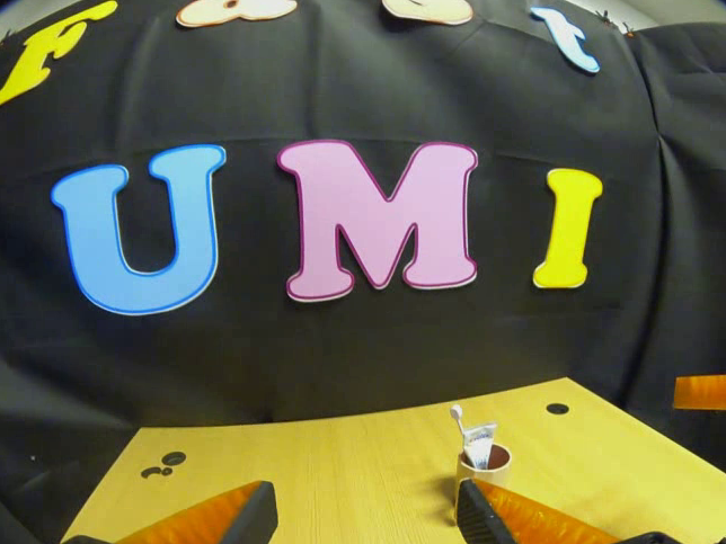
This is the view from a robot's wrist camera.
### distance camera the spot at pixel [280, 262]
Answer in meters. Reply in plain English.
Relative to the camera, the spot at pixel [280, 262] sits at a depth of 0.593 m.

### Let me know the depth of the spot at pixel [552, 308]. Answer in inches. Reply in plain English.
From where the picture was taken, the spot at pixel [552, 308] is about 27.7 in away.

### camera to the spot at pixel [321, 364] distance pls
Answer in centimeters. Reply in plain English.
The spot at pixel [321, 364] lies at roughly 65.8 cm from the camera.

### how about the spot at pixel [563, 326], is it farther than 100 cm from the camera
No.

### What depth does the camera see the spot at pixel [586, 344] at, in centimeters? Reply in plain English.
From the lens, the spot at pixel [586, 344] is about 74.7 cm away.

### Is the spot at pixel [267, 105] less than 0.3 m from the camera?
No.

